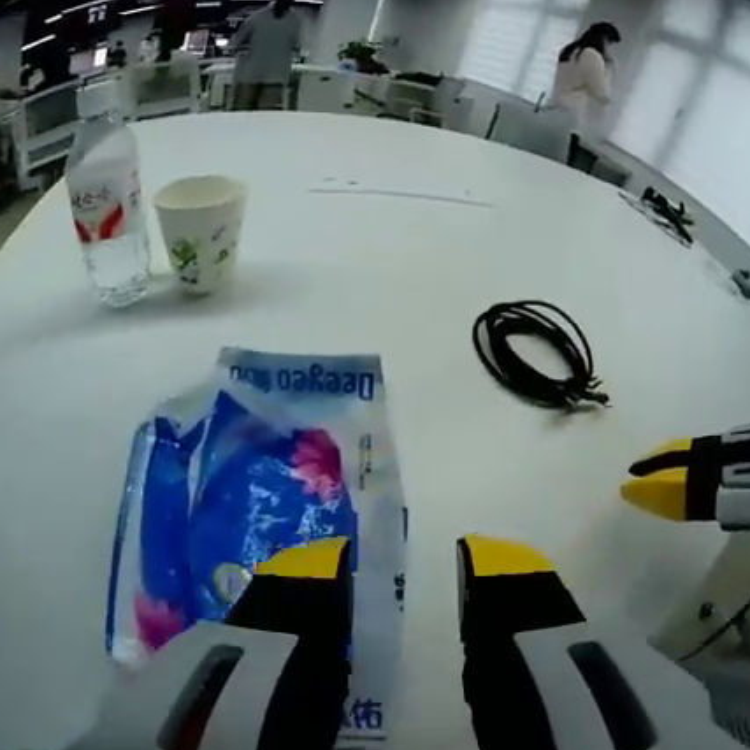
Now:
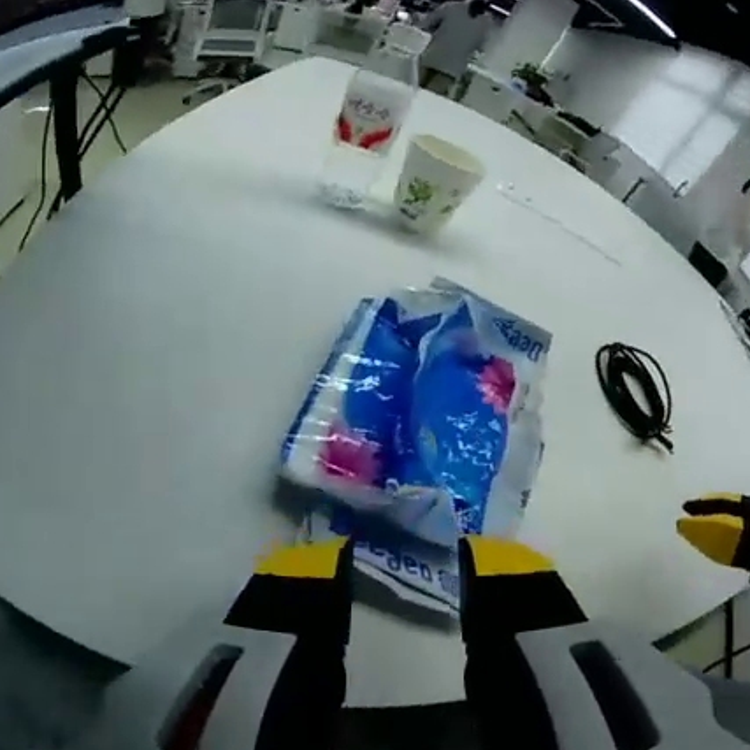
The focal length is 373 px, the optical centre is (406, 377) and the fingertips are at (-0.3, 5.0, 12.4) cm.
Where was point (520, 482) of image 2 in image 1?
[390, 565]
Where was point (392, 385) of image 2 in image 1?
[173, 529]
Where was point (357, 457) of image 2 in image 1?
[167, 629]
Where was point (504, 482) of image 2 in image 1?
[368, 575]
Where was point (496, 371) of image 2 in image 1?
[310, 444]
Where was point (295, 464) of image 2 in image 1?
[120, 656]
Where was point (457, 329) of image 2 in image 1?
[233, 423]
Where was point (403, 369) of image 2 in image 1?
[180, 505]
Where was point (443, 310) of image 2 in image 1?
[207, 411]
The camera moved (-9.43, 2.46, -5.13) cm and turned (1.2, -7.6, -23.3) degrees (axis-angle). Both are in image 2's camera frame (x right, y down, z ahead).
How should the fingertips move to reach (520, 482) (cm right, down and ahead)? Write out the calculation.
In image 1: (390, 565)
Lens distortion: too large to triangulate
Depth by eye ≈ 21.3 cm
Right of the camera ≈ 7.0 cm
Down from the camera ≈ 6.4 cm
Offset = (right, down, depth) − fingertips = (7.0, 6.4, 21.3) − (-0.3, 5.0, 12.4) = (7.3, 1.4, 8.9) cm
Would the fingertips close on that exact spot? no
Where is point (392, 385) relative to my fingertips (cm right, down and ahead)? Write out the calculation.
In image 1: (173, 529)
Lens distortion: too large to triangulate
Depth by eye ≈ 19.4 cm
Right of the camera = (x − centre x) × depth ÷ focal length = (392 − 406) × 19.4 ÷ 373 = -0.7 cm
Down from the camera = (y − centre y) × depth ÷ focal length = (385 − 377) × 19.4 ÷ 373 = 0.4 cm
Offset = (right, down, depth) − fingertips = (-0.7, 0.4, 19.4) − (-0.3, 5.0, 12.4) = (-0.4, -4.6, 7.0) cm
Would the fingertips close on that exact spot? no
